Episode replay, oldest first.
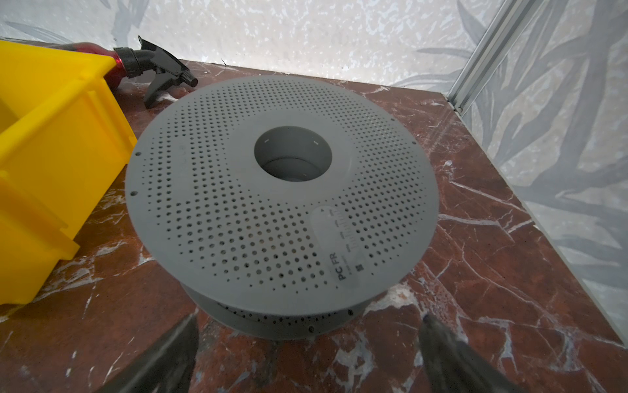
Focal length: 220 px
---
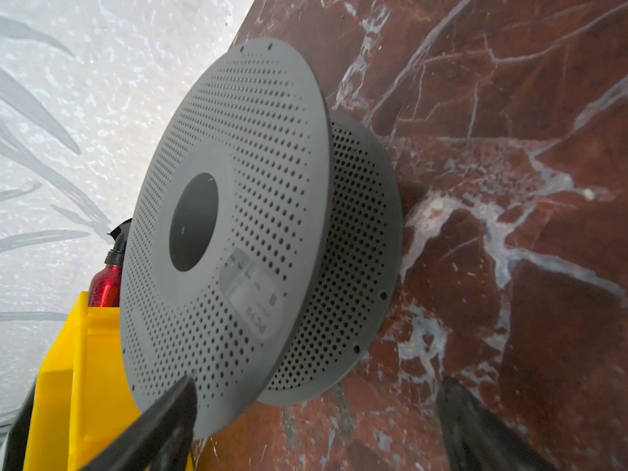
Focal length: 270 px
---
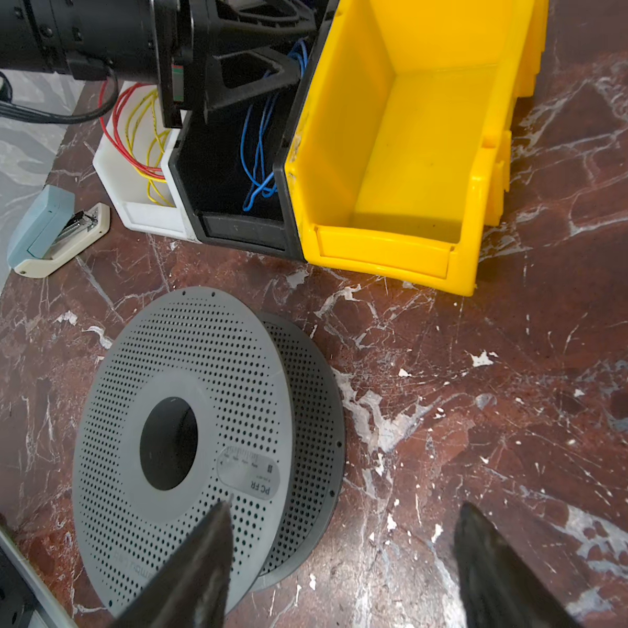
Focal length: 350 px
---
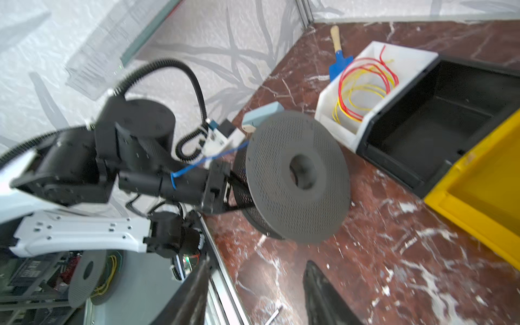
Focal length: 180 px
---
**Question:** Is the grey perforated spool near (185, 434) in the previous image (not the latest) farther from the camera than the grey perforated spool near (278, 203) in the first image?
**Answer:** Yes

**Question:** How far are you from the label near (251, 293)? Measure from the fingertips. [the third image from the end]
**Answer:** 39 millimeters

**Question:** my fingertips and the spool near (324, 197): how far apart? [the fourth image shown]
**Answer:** 228 millimeters

